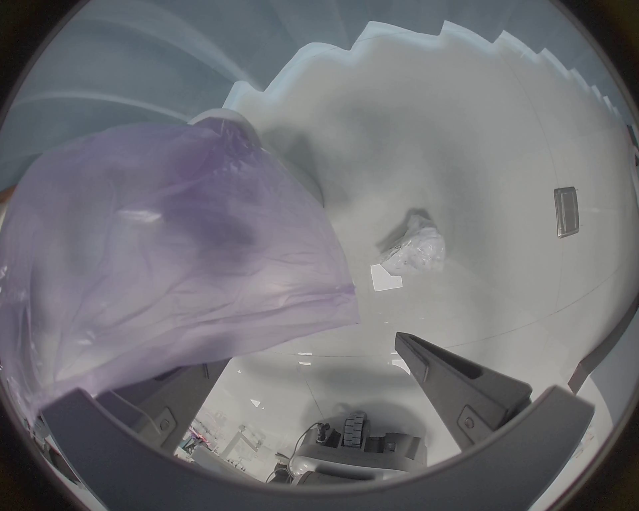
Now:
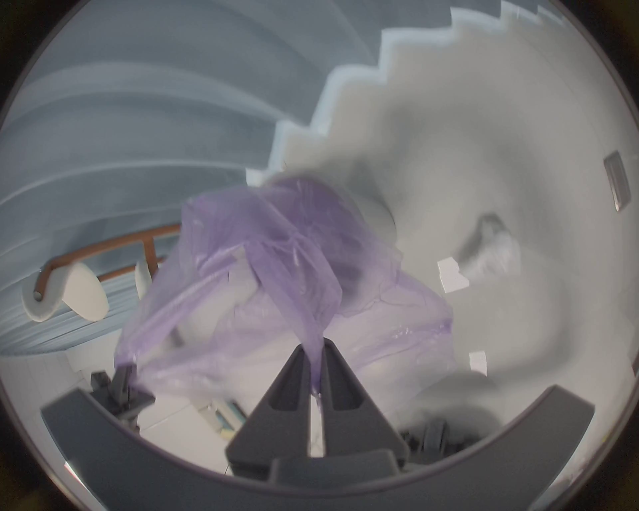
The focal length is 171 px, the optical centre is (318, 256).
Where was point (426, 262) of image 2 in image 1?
[349, 248]
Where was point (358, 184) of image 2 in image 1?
[296, 158]
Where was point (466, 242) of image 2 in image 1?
[392, 234]
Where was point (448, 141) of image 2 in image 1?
[395, 134]
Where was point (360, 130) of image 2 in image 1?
[313, 106]
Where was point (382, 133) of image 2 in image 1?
[333, 114]
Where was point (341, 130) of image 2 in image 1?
[295, 102]
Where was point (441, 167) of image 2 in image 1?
[382, 157]
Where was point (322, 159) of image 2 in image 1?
[268, 127]
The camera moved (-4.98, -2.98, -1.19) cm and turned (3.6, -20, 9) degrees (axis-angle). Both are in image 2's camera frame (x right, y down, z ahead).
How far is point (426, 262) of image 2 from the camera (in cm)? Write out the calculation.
Same point in image 1: (349, 248)
Lens distortion: too large to triangulate
Estimated depth ≈ 33.6 cm
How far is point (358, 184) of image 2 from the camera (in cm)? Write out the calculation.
Same point in image 1: (296, 158)
Lens distortion: too large to triangulate
Estimated depth ≈ 38.5 cm
